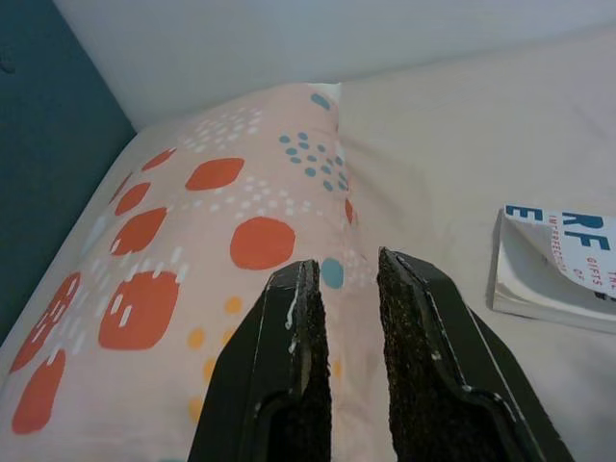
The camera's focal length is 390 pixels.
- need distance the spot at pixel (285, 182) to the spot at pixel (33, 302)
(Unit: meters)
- 0.487 meters
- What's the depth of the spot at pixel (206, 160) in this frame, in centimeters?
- 44.3 centimeters
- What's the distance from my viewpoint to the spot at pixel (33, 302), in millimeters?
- 614 millimeters
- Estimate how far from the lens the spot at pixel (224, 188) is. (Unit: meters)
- 0.390 meters
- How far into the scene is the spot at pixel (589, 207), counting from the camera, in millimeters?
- 473 millimeters
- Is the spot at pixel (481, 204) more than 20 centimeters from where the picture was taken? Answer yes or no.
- yes
